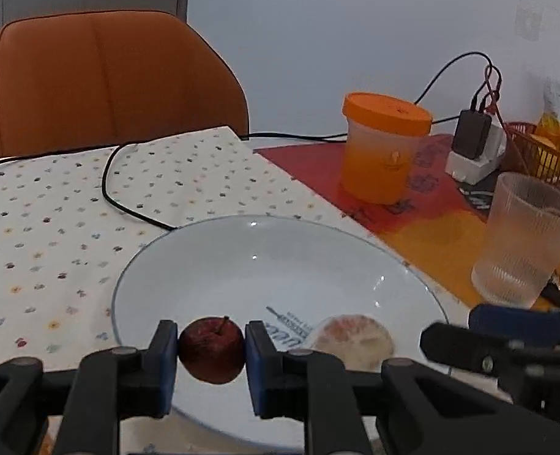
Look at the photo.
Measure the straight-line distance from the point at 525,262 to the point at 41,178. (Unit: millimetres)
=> 473 millimetres
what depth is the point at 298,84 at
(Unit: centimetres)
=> 127.1 centimetres
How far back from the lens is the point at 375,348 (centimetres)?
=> 27.7 centimetres
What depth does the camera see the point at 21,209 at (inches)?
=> 14.8 inches
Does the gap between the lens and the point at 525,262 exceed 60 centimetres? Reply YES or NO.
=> NO
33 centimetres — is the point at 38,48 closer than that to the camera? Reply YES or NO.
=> NO
